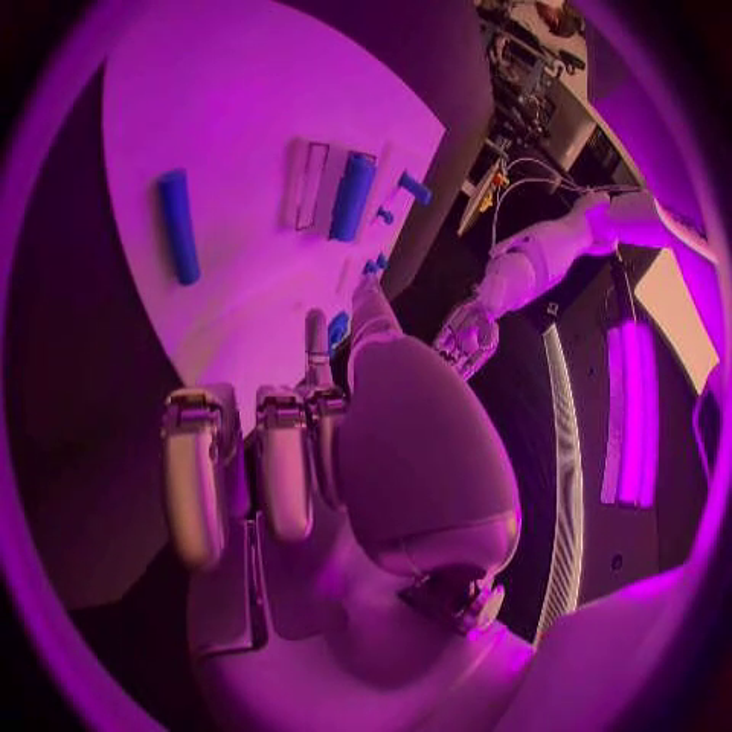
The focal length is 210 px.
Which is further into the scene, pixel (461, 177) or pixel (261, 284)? pixel (461, 177)
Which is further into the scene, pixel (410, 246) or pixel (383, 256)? pixel (410, 246)
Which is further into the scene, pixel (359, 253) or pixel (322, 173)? pixel (359, 253)
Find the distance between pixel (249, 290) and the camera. Looks like 150 millimetres.
